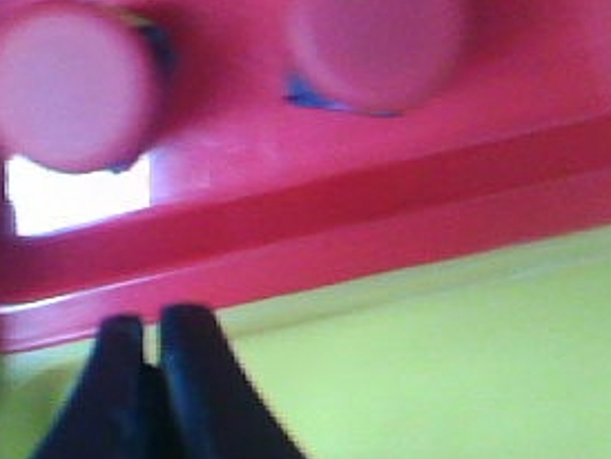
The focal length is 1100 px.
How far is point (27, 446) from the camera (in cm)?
28.8
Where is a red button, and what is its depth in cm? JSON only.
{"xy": [375, 12], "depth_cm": 22.4}
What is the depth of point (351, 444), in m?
0.301
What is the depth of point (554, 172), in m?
0.273
